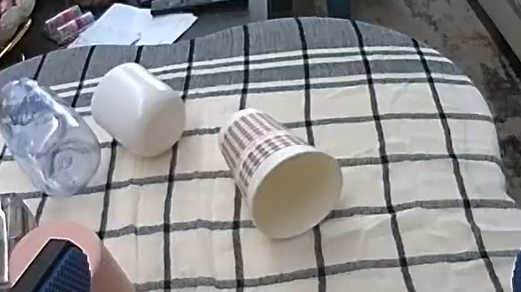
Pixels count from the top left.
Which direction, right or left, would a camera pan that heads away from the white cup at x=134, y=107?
right
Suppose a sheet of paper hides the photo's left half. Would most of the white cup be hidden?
yes
